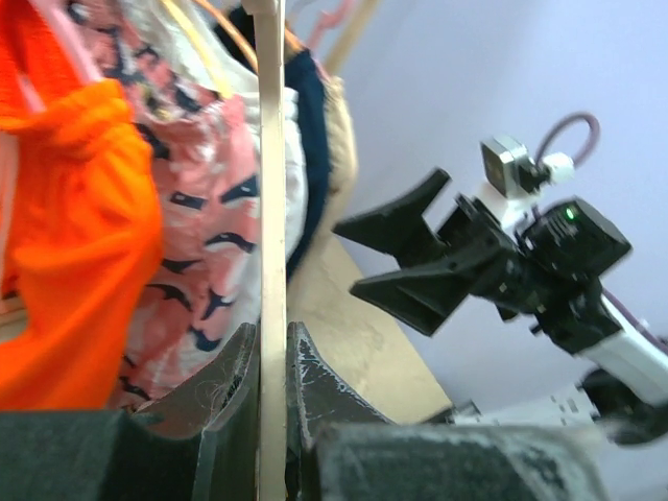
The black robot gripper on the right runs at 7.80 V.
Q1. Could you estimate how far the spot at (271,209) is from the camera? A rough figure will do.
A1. Its depth is about 13 centimeters.

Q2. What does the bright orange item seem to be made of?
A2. It seems to be made of soft fabric.

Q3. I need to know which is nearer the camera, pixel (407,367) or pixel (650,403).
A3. Looks like pixel (650,403).

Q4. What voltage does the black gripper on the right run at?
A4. 7.80 V

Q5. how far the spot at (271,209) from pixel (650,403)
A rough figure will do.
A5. They're about 63 centimeters apart.

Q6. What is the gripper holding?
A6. A long, thin cream-coloured bar

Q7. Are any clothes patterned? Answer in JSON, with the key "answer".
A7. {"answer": "yes"}

